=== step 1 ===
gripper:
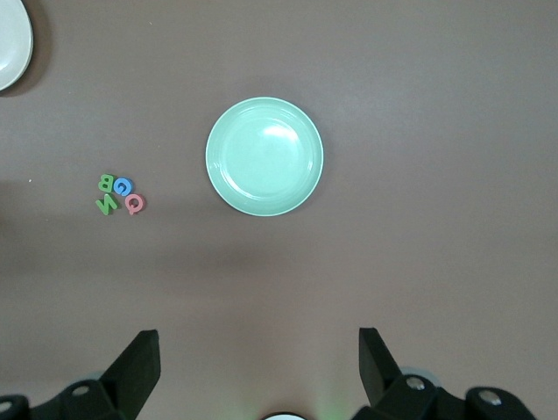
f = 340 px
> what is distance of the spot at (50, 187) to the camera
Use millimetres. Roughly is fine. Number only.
616
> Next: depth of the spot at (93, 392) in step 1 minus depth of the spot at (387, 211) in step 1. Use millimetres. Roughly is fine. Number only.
-504
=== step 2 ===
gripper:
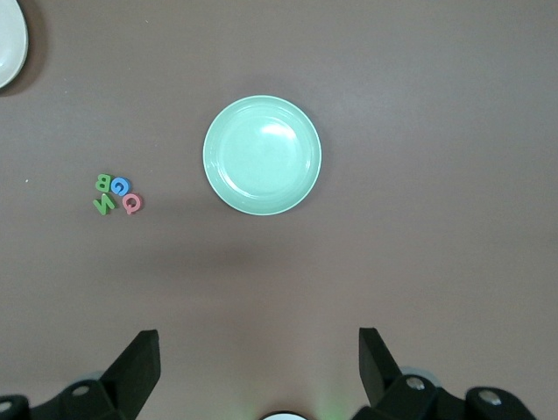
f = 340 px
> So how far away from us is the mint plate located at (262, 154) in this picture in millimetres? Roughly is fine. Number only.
589
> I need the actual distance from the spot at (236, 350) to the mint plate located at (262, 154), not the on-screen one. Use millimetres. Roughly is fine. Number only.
382
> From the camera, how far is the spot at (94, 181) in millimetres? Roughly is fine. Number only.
608
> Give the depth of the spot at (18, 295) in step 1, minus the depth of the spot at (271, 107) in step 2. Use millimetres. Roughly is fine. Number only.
87
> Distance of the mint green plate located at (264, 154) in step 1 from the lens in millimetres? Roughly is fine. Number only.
592
